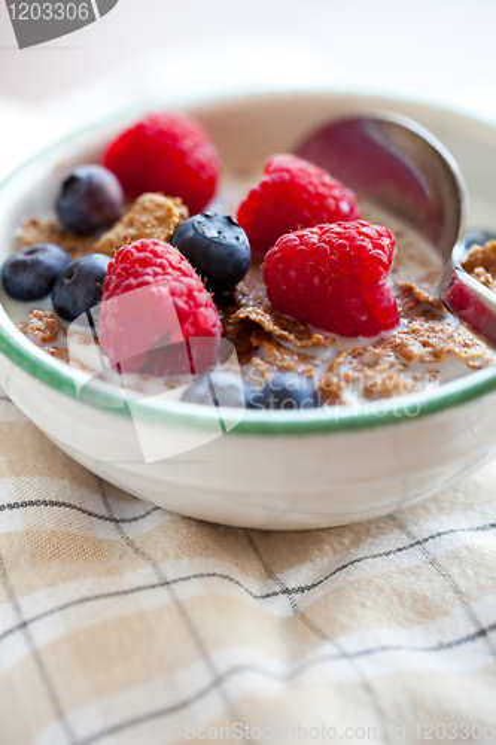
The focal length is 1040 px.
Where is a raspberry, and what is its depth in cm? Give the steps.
Pixel: (334, 277)
Opposite edges: (265, 260), (390, 292)
Size in the image = sqrt((390 - 265)^2 + (292 - 260)^2) = 129 px
Real size: about 2.2 cm
Distance from the camera = focal length * real size / size in the image = 1040 * 2.2 / 129 = 17.7 cm
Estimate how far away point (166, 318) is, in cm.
16.5
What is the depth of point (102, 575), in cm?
17.3
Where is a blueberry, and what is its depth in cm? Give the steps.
Pixel: (215, 249)
Opposite edges: (188, 221), (240, 280)
Size in the image = sqrt((240 - 188)^2 + (280 - 221)^2) = 79 px
Real size: about 1.4 cm
Distance from the camera = focal length * real size / size in the image = 1040 * 1.4 / 79 = 18.4 cm
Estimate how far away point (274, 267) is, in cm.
18.2
